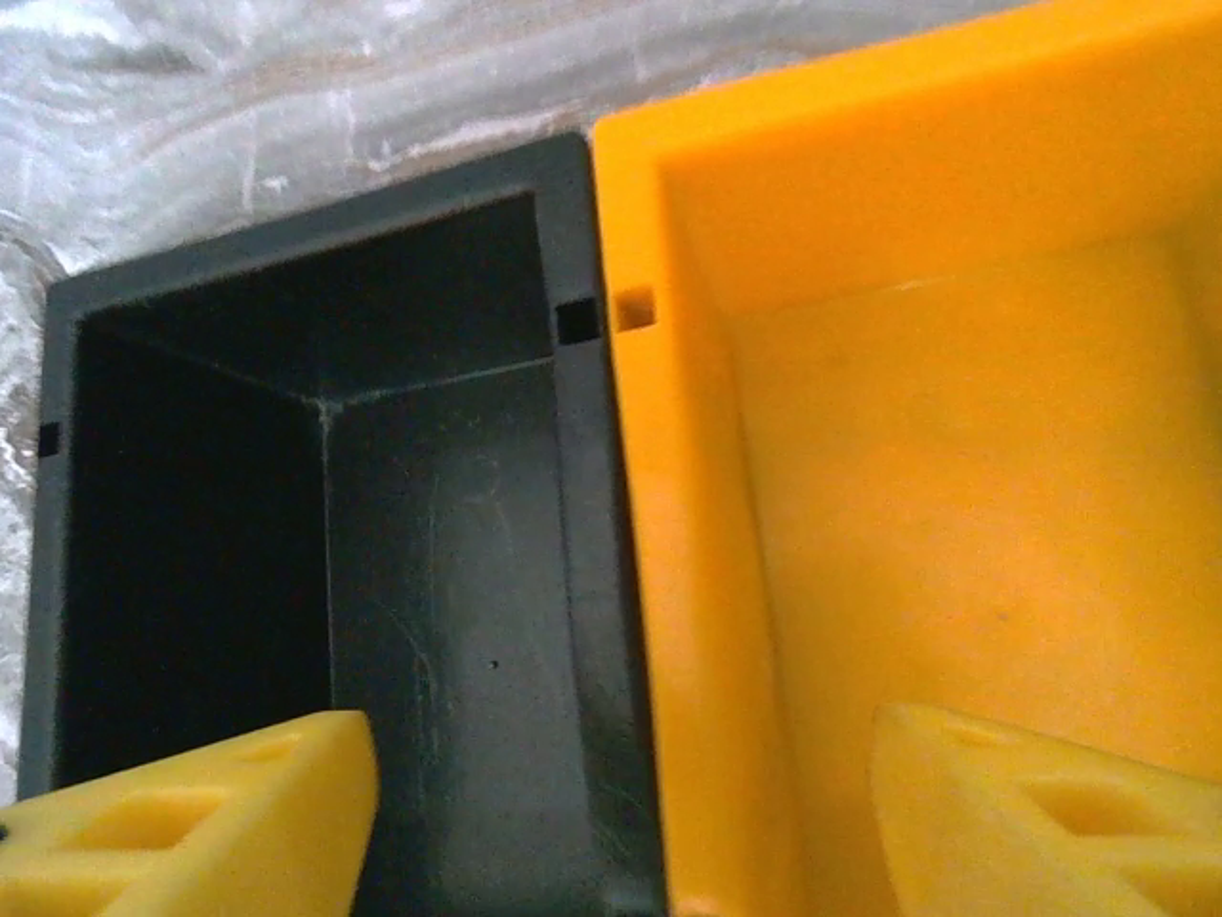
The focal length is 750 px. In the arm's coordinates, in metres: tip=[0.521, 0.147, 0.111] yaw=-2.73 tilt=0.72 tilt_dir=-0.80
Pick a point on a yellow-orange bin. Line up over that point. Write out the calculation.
Yellow-orange bin: at (957, 478)
Going straight down, the gripper lands at: (648, 728)
Error right in the picture ≈ 0.055 m
Error up in the picture ≈ 0.046 m
Picture right, in the arm's axes = (cos(yaw), sin(yaw)) = (cos(-2.73), sin(-2.73)) = (-0.916, -0.400)
Picture up, in the arm's axes = (-sin(yaw), cos(yaw)) = (0.400, -0.916)
Move = error right × picture right + error up × picture up = 0.055 × (-0.916, -0.400) + 0.046 × (0.400, -0.916) = (-0.032, -0.064) m
New position = tip + move = (0.521, 0.147) + (-0.032, -0.064) = (0.489, 0.083) m
Distance to move = √((-0.032)² + (-0.064)²) = 0.072 m
Lined up before the move (within 0.02 m)? 0.072 ≥ 0.02, so no
